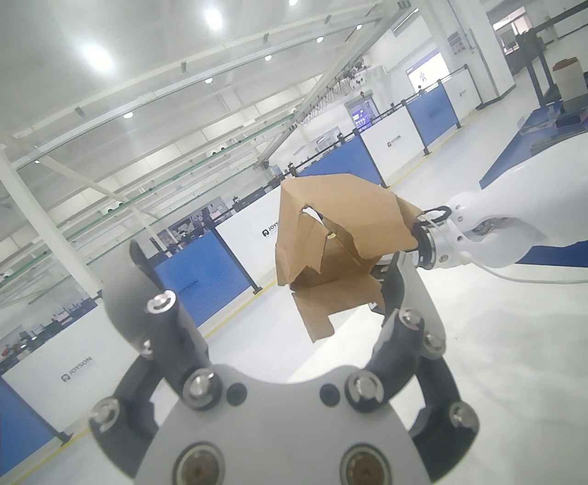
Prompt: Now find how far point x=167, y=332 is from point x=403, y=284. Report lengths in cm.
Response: ~9.6 centimetres

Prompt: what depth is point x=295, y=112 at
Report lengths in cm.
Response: 579.1 centimetres from the camera.

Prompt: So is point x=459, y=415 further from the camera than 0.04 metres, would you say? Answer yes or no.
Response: Yes

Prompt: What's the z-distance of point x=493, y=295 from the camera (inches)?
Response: 16.6 inches from the camera.

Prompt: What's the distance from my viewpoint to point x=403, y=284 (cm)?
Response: Around 9.7 centimetres.

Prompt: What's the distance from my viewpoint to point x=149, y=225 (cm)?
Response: The camera is 487.5 centimetres from point x=149, y=225.

